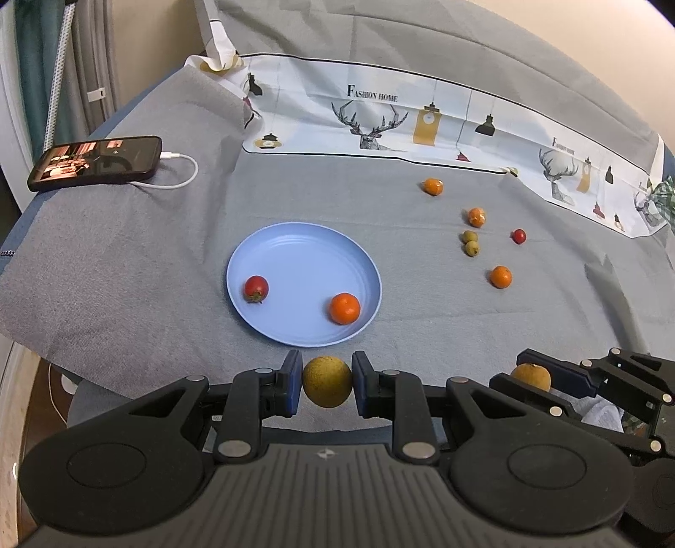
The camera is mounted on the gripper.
How wide must the gripper open to fit around the orange in mm? Return JSON. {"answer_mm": 39}
Seen from the camera, which is farther off, the tomato or the blue plate? Return JSON. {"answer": "blue plate"}
what depth is the orange at
Report lengths in mm. Return JSON. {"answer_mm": 373}
